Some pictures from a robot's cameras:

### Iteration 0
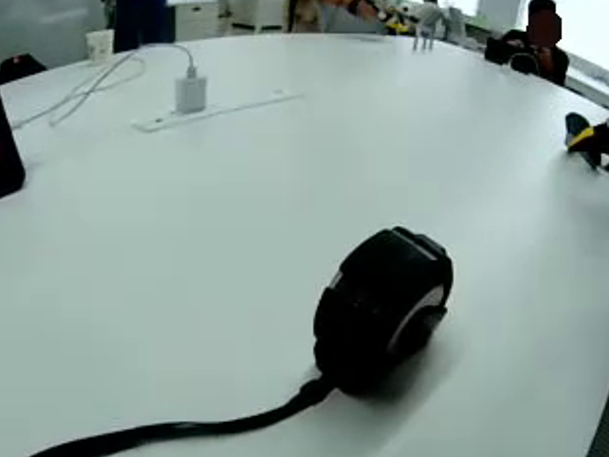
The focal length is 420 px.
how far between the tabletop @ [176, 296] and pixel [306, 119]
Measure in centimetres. My estimate is 40.1 cm.

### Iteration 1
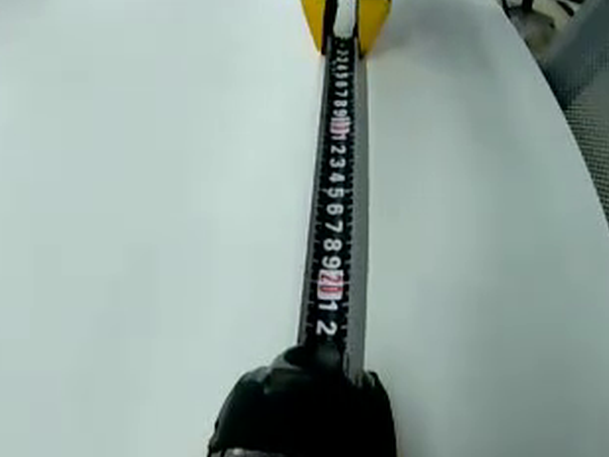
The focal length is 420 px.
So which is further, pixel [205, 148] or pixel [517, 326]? Looks like pixel [205, 148].
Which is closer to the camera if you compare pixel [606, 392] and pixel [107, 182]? Pixel [606, 392] is closer to the camera.

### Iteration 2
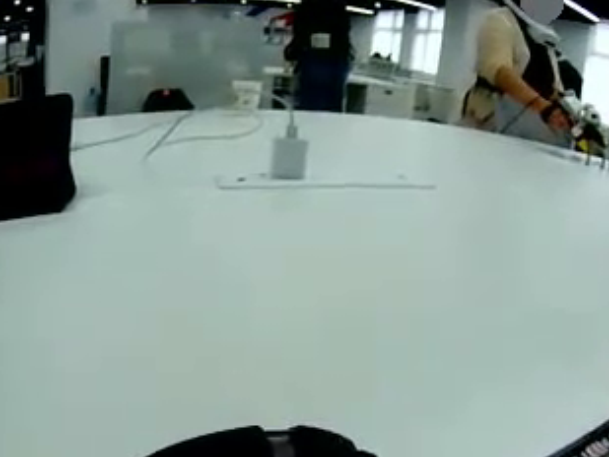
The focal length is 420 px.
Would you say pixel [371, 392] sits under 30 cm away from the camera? yes
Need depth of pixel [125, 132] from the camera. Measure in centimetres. Somewhere near 75.7 cm.
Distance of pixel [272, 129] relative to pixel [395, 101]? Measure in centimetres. Somewhere around 293.7 cm.
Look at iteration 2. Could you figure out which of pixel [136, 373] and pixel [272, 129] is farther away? Pixel [272, 129] sits farther back.
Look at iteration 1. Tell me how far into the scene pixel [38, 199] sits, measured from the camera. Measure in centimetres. Close to 24.8 cm.
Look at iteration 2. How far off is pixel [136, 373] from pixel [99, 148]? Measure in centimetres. Around 55.3 cm.
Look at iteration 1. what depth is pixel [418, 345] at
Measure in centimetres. About 18.0 cm from the camera.
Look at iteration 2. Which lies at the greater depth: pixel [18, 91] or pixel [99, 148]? My answer is pixel [18, 91].
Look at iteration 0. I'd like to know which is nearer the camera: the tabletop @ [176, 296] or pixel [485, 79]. Should be the tabletop @ [176, 296].
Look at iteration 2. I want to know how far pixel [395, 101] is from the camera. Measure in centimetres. About 350.0 cm.
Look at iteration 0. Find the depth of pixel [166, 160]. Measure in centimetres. It's 45.7 cm away.
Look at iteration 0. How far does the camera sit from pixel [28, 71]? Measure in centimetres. Somewhere near 86.6 cm.
